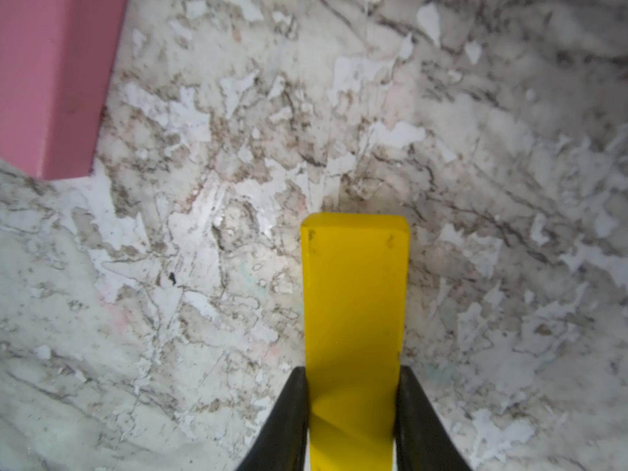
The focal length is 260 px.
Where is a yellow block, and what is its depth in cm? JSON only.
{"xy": [349, 295], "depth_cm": 7.6}
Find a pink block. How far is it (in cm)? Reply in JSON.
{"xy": [41, 46], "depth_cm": 6.9}
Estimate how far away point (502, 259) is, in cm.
8.6
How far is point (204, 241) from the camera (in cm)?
9.6
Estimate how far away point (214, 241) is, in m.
0.10
